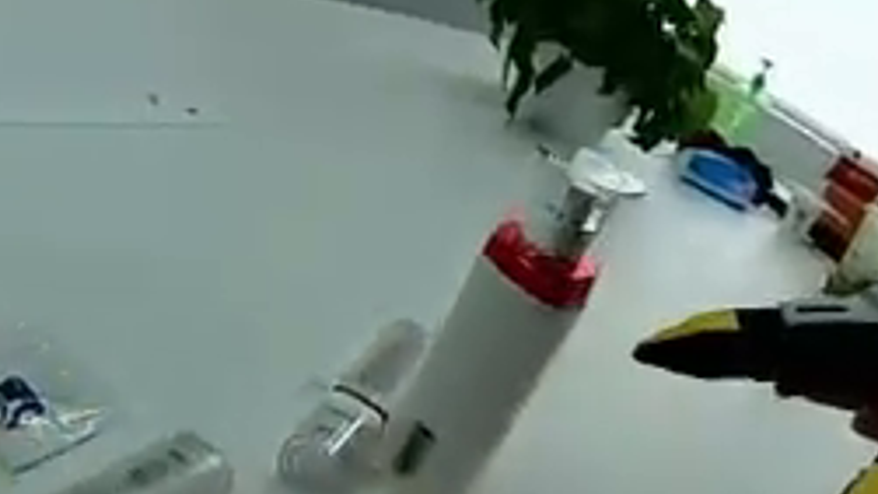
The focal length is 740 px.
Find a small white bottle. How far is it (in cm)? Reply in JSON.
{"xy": [519, 306], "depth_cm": 26.3}
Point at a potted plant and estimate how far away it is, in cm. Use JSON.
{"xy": [606, 43], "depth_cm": 90.9}
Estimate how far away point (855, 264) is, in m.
0.880
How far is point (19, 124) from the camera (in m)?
0.471
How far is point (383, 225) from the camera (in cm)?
55.8
